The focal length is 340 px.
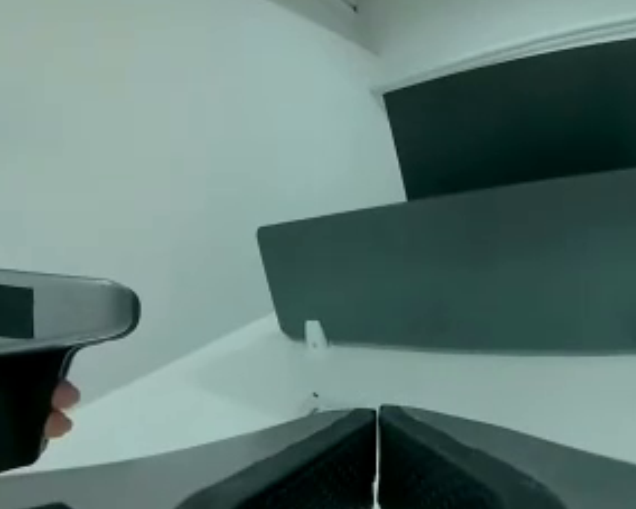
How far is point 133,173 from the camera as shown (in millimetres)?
1367

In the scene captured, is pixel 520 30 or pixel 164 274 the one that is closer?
pixel 164 274

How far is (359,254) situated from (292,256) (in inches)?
5.93

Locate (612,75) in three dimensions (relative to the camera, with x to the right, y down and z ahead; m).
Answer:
(0.456, -0.287, 0.369)

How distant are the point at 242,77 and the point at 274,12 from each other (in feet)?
2.402

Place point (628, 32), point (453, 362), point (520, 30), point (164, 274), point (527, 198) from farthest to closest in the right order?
point (520, 30), point (628, 32), point (164, 274), point (453, 362), point (527, 198)

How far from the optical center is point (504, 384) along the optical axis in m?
0.384

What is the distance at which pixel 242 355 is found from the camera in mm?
711

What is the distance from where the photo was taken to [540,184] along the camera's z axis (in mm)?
356

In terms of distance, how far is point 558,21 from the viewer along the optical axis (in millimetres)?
2099

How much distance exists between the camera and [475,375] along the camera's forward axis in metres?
0.427

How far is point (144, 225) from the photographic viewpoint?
1.395m

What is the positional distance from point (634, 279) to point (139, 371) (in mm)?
1558

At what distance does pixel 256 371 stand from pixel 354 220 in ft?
1.085

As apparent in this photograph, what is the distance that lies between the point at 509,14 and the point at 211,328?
3.459 meters

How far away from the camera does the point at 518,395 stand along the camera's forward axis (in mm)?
354

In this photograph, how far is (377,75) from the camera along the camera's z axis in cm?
325.9

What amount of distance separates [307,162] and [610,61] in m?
2.007

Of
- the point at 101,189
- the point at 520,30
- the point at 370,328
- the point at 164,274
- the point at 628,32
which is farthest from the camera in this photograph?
the point at 520,30

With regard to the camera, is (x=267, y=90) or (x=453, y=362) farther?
(x=267, y=90)

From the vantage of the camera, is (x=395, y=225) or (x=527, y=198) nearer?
(x=527, y=198)

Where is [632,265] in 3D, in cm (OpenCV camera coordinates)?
(38.1, 1.8, 30.6)

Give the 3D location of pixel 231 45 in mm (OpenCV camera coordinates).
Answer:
(-545, -1215, 1815)
